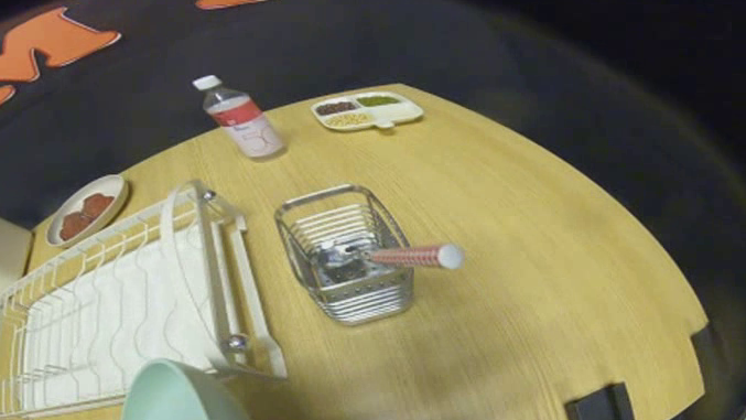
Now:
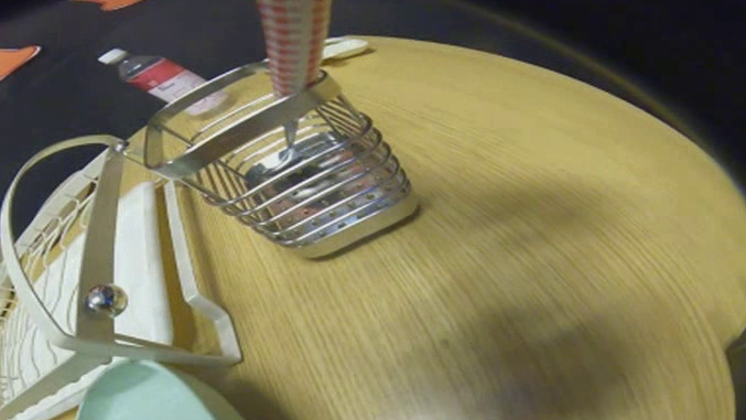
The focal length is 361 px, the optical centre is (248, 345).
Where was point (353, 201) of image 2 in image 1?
[377, 294]
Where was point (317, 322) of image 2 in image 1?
[341, 367]
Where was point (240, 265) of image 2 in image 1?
[291, 315]
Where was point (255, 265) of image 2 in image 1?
[302, 318]
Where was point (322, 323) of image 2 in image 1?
[343, 368]
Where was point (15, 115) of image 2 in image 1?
[63, 104]
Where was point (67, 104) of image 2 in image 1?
[117, 105]
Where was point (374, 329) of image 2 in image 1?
[374, 377]
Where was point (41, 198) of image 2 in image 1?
[63, 187]
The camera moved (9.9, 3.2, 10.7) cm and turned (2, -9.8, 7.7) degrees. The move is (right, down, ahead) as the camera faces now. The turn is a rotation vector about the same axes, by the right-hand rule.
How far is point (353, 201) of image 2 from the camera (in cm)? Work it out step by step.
Match in image 1: (377, 294)
Lens distortion: too large to triangulate
Depth: about 15.3 cm
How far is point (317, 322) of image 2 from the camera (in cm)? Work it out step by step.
Match in image 1: (341, 367)
Lens distortion: small
Corrected for the turn = (341, 367) rotated by (-2, 9.8, -7.7) degrees = (414, 364)
Shift in x = 414 - 317 = 97 px
Pixels from centre = 414 - 248 = 166 px
Depth = (focal length * move right - pixels from centre * move ahead) / shift = (361 * 9.9 - 166 * 10.7) / 97 = (3573.9 - 1776.2) / 97 = 1797.7 / 97 = 18.5 cm
